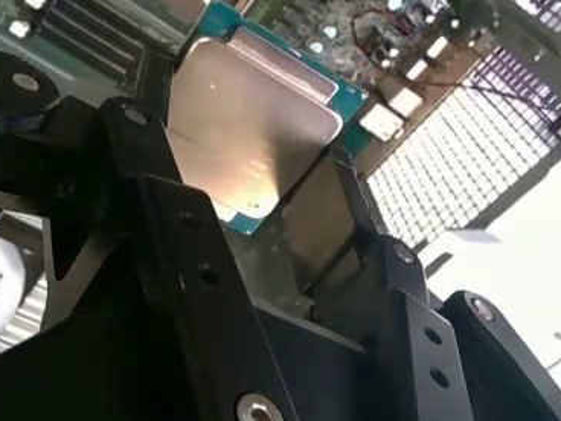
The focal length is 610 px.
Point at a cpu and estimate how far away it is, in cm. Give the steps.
Pixel: (247, 139)
Edges: (172, 78), (309, 167)
Size in the image = sqrt((309 - 172)^2 + (167 - 78)^2) = 163 px
Physical size ≈ 4.0 cm
Depth = focal length * physical size / size in the image = 610 * 4.0 / 163 = 15.0 cm
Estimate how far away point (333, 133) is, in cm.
14.4
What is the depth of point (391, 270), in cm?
10.8
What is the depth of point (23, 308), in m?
0.497
